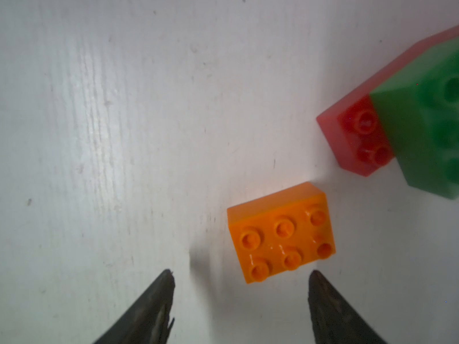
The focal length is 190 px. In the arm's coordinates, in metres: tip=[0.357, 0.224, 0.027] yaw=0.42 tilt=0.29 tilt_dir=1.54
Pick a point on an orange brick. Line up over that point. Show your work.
Orange brick: at (281, 235)
Going straight down, the gripper lands at: (234, 255)
Error right in the picture: about 0.020 m
Error up in the picture: about 0.024 m
Picture right, in the arm's axes = (cos(yaw), sin(yaw)) = (cos(0.42), sin(0.42)) = (0.913, 0.408)
Picture up, in the arm's axes = (-sin(yaw), cos(yaw)) = (-0.408, 0.913)
Move = error right * picture right + error up * picture up = 0.020 * (0.913, 0.408) + 0.024 * (-0.408, 0.913) = (0.008, 0.030) m
Goal = tip + move = (0.357, 0.224) + (0.008, 0.030) = (0.365, 0.254) m
Length of the move = sqrt(0.008^2 + 0.030^2) = 0.031 m
Lined up already (within 0.02 m)? 0.031 >= 0.02, so no
